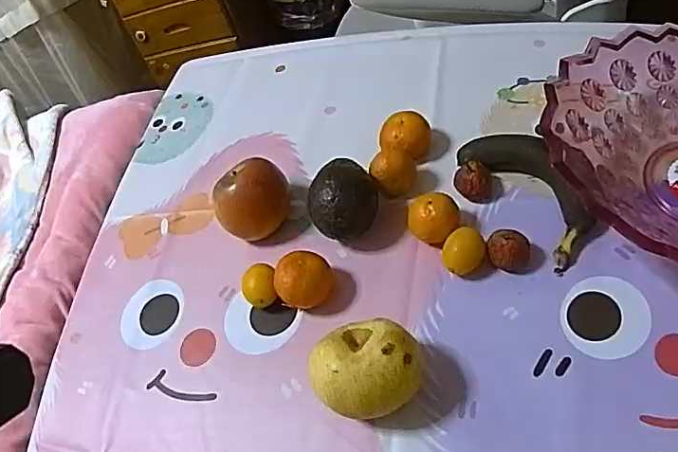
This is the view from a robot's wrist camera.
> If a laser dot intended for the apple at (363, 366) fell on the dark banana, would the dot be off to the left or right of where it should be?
Right.
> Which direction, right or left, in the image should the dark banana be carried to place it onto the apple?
Left.
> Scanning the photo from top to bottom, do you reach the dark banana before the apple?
Yes.
